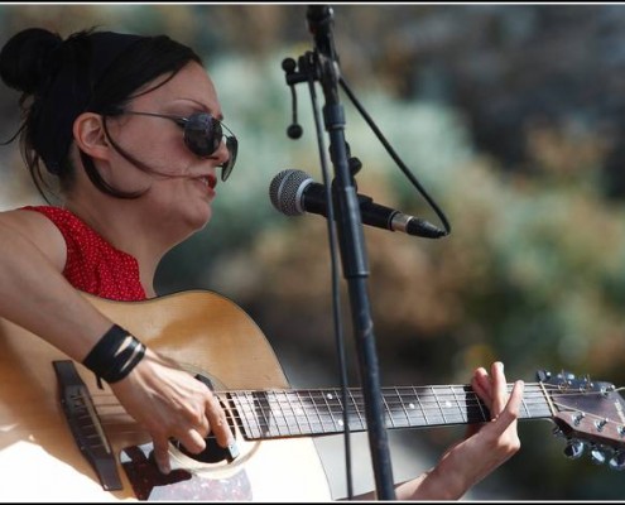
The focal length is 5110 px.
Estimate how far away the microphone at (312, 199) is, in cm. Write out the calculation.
Edges: (276, 174), (438, 238)
Physical size across the view ≈ 19.1 cm
Size in the image = √((438 - 276)² + (238 - 174)²) = 174 px
Distance = focal length · physical size / size in the image = 5110 · 19.1 / 174 = 560.9 cm
